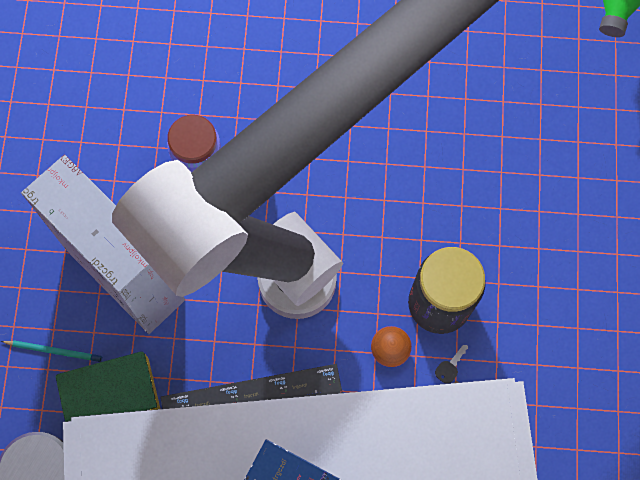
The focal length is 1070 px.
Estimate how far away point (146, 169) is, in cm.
133.5
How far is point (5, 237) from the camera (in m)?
1.308
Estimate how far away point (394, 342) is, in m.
1.228
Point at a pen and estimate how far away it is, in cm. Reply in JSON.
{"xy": [54, 350], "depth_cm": 126.1}
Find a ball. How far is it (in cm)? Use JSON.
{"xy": [391, 346], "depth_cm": 122.7}
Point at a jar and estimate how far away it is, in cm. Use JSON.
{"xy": [446, 290], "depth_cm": 116.5}
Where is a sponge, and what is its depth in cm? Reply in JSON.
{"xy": [108, 387], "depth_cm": 121.9}
